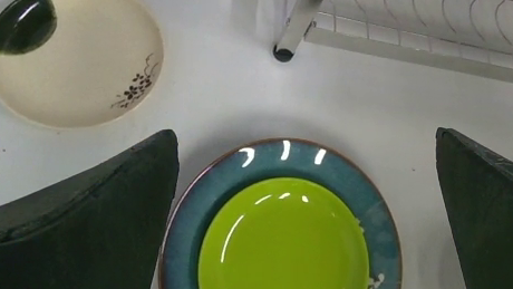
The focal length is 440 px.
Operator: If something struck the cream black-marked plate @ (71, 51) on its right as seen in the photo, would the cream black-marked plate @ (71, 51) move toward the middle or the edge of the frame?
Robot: The edge
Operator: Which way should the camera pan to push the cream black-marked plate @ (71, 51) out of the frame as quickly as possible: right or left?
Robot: Right
